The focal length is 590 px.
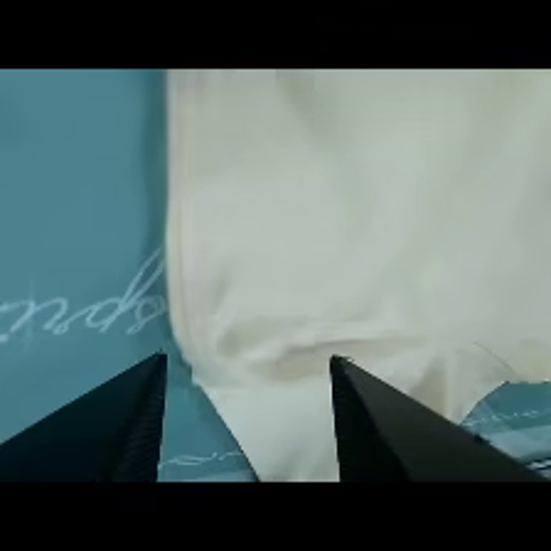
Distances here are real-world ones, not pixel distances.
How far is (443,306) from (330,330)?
0.074 metres

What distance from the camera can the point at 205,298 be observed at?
254 mm

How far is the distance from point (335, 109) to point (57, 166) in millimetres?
101

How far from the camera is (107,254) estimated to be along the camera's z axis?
8.68 inches

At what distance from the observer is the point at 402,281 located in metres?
0.301

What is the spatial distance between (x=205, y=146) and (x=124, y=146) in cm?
2.8

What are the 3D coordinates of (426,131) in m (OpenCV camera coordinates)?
(0.070, -0.063, 0.242)

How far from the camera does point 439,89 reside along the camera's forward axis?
0.756ft

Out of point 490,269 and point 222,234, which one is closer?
point 222,234

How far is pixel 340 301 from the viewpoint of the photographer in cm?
28.9

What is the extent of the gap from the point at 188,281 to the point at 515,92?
0.520 feet

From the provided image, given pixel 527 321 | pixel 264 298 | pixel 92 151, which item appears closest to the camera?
pixel 92 151

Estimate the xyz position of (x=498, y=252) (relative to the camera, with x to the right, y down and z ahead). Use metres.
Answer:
(0.130, -0.018, 0.318)

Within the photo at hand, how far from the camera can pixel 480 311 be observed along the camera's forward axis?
34.7cm

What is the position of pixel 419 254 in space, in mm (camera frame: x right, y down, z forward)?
(81, -15, 293)

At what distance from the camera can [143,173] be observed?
8.05 inches

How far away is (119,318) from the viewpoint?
0.243 meters

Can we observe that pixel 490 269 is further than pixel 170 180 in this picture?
Yes

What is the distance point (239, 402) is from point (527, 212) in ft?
0.588

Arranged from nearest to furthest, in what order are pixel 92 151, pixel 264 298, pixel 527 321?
1. pixel 92 151
2. pixel 264 298
3. pixel 527 321

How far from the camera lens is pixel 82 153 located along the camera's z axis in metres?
0.192

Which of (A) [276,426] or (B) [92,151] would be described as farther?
(A) [276,426]

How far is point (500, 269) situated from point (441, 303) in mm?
38
